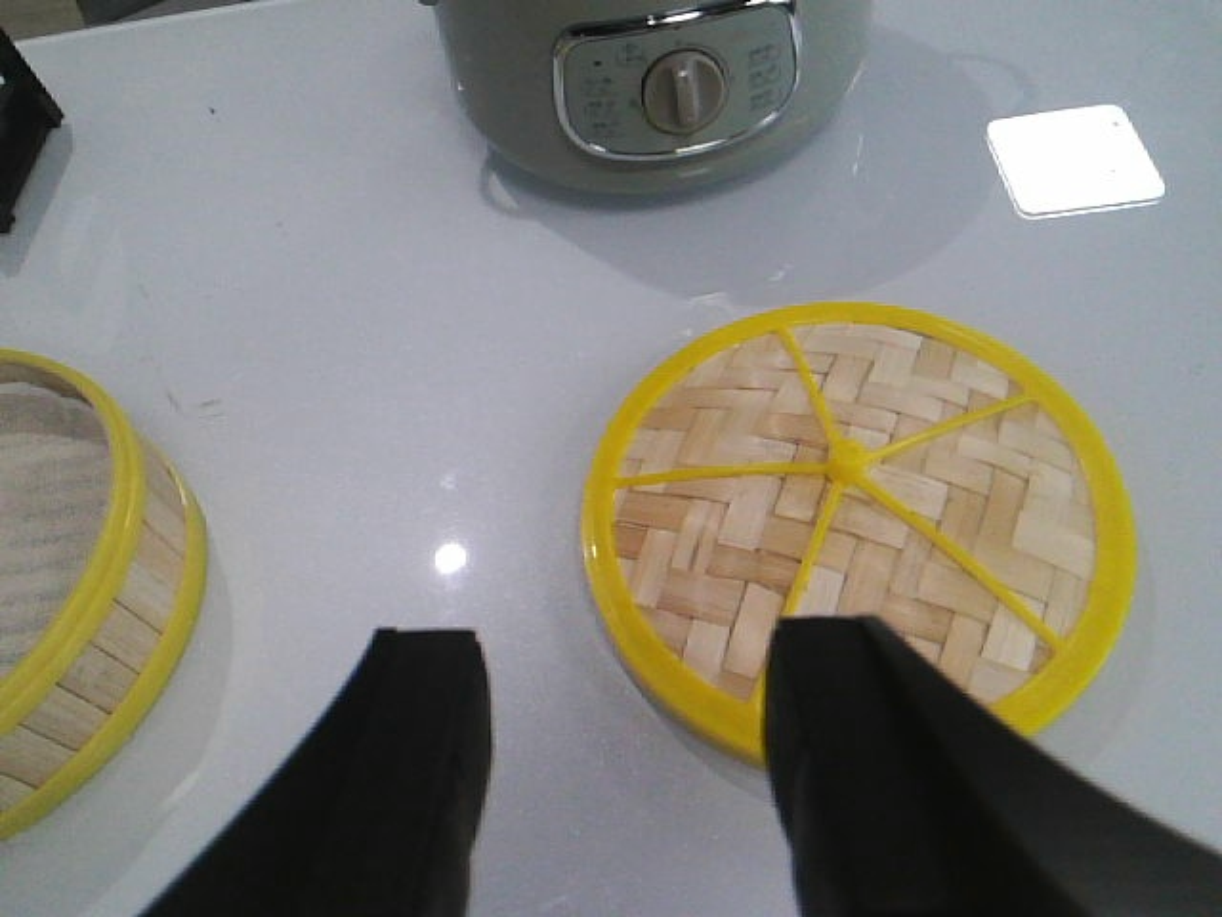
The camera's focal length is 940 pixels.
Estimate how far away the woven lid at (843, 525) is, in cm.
37.5
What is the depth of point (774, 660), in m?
0.108
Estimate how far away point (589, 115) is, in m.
0.470
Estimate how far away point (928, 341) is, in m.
0.428
